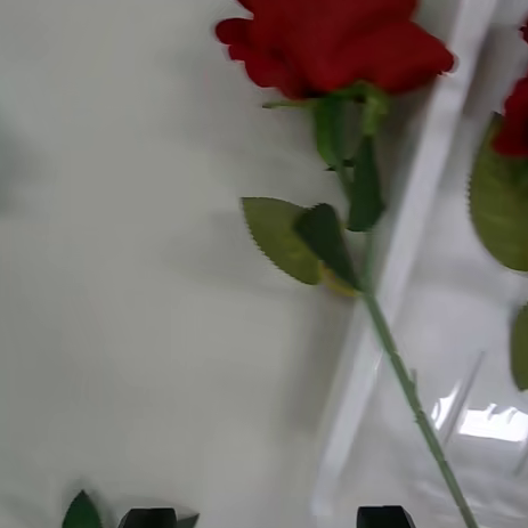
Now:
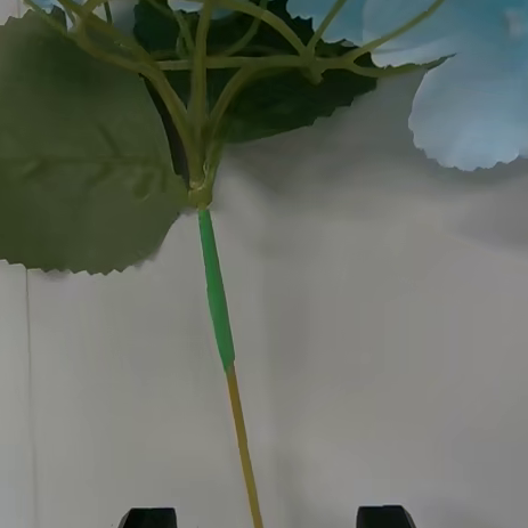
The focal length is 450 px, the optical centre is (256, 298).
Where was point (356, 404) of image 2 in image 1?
out of view
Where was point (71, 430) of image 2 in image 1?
out of view
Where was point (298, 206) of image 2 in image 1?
out of view
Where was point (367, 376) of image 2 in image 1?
out of view
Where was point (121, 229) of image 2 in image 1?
out of view
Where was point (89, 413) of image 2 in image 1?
out of view
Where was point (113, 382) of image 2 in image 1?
out of view
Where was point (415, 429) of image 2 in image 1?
out of view
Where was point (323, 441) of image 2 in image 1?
out of view
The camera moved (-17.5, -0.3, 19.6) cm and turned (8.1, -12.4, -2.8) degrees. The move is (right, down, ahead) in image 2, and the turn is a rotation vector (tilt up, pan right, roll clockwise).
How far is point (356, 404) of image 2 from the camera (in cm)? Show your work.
In image 1: out of view, so can't triangulate
Estimated depth: about 14.0 cm
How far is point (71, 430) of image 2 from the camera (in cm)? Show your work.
In image 1: out of view, so can't triangulate
Estimated depth: about 18.8 cm
